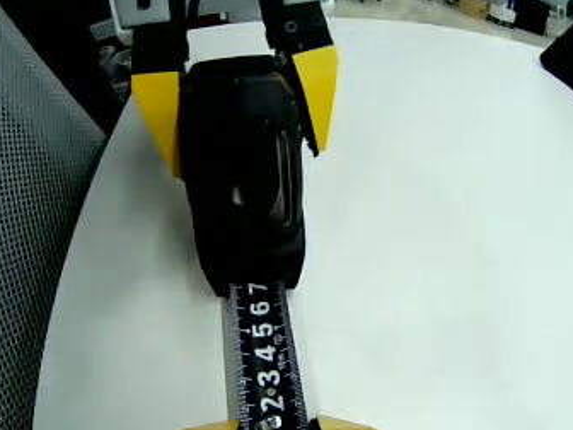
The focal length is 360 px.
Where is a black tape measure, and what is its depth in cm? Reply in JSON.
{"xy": [272, 388], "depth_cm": 12.4}
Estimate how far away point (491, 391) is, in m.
0.124
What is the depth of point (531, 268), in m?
0.160
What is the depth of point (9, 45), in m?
0.175
